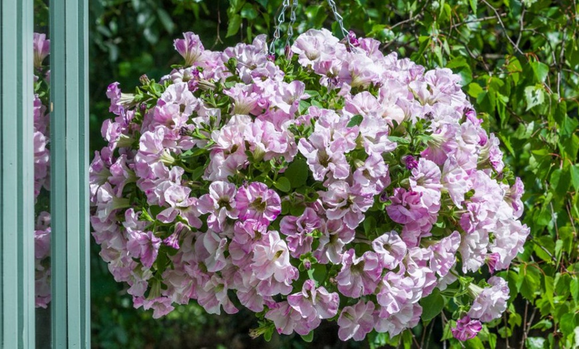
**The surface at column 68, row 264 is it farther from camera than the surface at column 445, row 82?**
no

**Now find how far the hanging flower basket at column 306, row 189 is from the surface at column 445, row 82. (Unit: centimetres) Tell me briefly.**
They're about 31 centimetres apart.

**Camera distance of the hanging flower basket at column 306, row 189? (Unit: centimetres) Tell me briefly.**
The depth is 156 centimetres.

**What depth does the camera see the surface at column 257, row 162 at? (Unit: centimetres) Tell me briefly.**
It's roughly 154 centimetres from the lens.

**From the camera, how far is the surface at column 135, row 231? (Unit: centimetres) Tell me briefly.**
Roughly 155 centimetres from the viewpoint.

